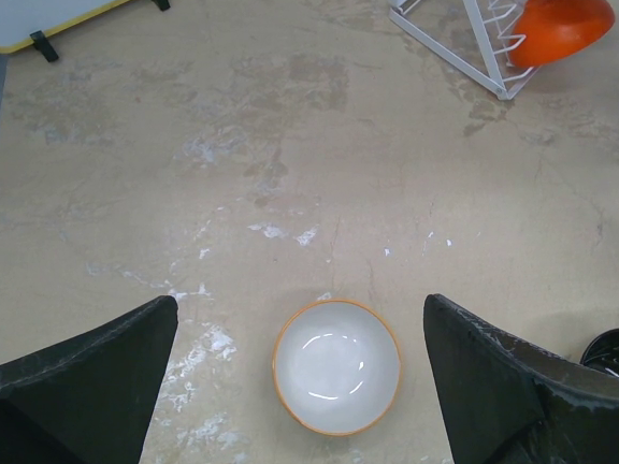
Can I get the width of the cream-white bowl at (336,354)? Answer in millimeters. That'd be about 112 mm.
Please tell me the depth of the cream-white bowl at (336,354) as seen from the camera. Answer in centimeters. Maybe 39.5 cm.
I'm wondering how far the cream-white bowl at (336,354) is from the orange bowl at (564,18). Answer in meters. The distance is about 0.436 m.
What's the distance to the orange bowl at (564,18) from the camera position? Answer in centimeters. About 45.4 cm.
